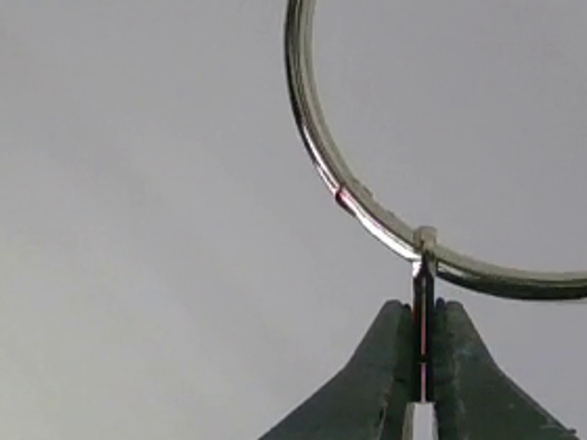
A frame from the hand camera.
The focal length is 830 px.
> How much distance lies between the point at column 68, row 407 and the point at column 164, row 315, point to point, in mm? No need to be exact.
About 131 mm.
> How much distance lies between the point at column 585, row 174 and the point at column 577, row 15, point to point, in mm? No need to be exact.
About 133 mm.
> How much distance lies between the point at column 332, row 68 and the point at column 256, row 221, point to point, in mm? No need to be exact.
About 149 mm.
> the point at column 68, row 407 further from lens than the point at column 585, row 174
yes
